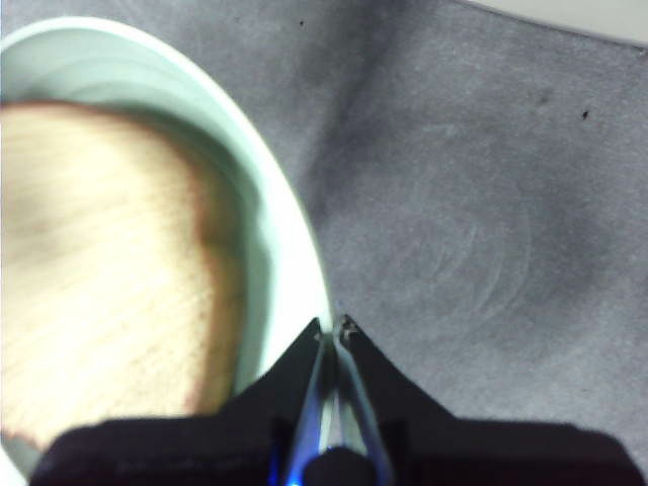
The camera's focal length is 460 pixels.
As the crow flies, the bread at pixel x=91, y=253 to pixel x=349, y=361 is 118 millimeters.
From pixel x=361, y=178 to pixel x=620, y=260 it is 159 millimeters.
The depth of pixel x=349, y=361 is 102 millimeters.
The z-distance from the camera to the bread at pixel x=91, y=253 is 171 millimeters.
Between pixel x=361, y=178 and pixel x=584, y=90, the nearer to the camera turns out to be pixel x=584, y=90.
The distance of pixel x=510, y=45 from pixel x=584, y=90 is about 53 millimeters.
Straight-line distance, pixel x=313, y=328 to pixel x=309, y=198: 215 millimeters.
